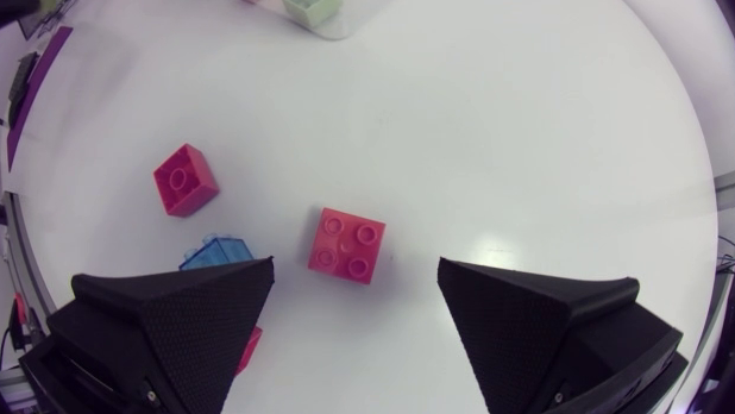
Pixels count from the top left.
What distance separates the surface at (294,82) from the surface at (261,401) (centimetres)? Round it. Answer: Roughly 21 cm
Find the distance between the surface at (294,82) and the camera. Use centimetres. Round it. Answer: Roughly 16 cm
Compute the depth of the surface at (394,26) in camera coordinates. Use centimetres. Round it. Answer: Roughly 17 cm
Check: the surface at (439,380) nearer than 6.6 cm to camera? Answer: No
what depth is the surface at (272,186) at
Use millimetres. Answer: Roughly 151 mm
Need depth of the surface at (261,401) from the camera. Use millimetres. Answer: Roughly 133 mm
